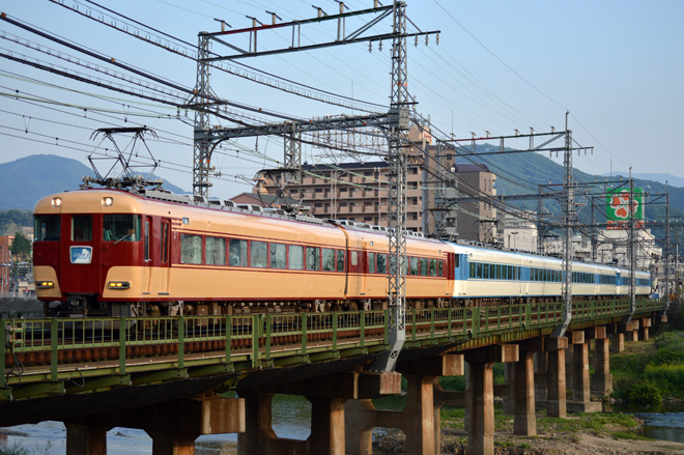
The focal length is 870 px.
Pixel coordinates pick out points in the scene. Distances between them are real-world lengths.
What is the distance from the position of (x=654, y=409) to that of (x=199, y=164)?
45.0 metres

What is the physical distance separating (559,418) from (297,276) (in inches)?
1297

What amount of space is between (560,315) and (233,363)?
36.2m

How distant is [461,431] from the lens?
49.8m

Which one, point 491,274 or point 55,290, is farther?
point 491,274

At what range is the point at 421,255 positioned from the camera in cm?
4072

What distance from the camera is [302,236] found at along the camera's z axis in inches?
1195

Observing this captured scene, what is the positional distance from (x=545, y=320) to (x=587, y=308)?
36.5 ft

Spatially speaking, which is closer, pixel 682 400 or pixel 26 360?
pixel 26 360

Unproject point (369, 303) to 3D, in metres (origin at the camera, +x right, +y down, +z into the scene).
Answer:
(1.15, 3.16, 36.22)

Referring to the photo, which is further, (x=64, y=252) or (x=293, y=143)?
(x=293, y=143)

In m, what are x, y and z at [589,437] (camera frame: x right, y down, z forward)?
(14.14, 12.04, 49.62)

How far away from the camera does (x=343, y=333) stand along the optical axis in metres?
26.3

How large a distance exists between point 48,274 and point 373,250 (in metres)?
16.4

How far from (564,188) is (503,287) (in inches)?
289

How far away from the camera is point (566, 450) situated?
45000 mm

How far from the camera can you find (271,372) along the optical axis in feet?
70.7

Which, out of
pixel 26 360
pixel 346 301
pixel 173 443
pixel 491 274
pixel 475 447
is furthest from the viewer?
pixel 491 274

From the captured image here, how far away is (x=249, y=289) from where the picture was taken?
26.8 m

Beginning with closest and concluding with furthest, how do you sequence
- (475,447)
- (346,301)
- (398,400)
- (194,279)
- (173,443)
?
(173,443), (194,279), (346,301), (475,447), (398,400)

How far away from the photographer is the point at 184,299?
2361cm

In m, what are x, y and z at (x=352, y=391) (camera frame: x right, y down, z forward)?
(0.35, 5.28, 27.95)

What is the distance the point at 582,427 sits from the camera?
52.9 meters
